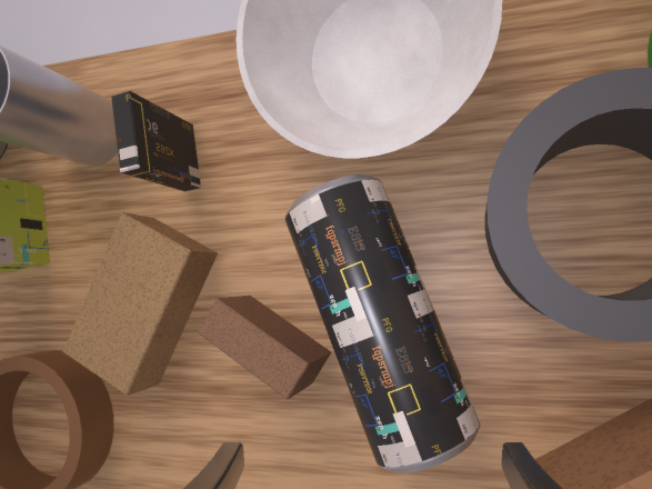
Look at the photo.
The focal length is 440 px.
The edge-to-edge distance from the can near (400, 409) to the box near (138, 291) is 6.0cm.
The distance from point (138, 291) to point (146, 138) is 8.5cm.
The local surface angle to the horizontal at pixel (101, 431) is 90°.
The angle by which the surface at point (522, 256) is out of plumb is 90°.
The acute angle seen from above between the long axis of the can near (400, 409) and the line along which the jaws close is 68°.
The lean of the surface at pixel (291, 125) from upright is 33°.
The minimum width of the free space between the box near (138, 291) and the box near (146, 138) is 2.4cm.
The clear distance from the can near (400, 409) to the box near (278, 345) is 1.3cm.
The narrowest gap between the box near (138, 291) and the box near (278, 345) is 2.9cm.
